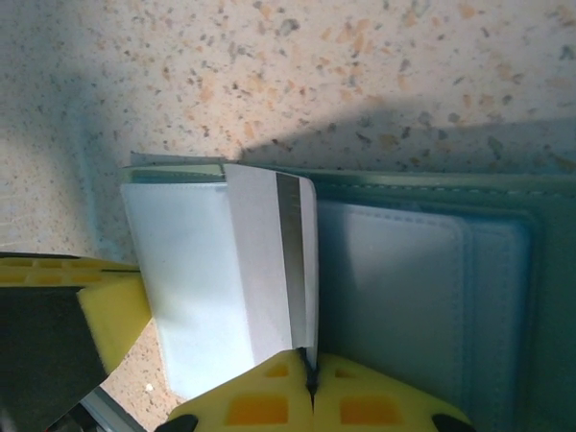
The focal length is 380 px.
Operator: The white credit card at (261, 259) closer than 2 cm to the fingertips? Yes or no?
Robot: No.
